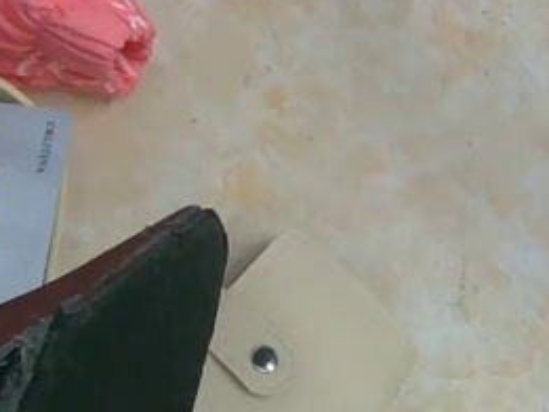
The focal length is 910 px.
Estimate how far from the lens the holder at <295, 400> is. Answer: Estimated at 0.332 m.
How far is pixel <43, 272> from the holder at <295, 400>? Answer: About 0.101 m apart.
Pixel <43, 272> closer than 0.4 m to the lens? Answer: yes
Is the camera more than 0.77 m away from pixel <230, 377>? Answer: no
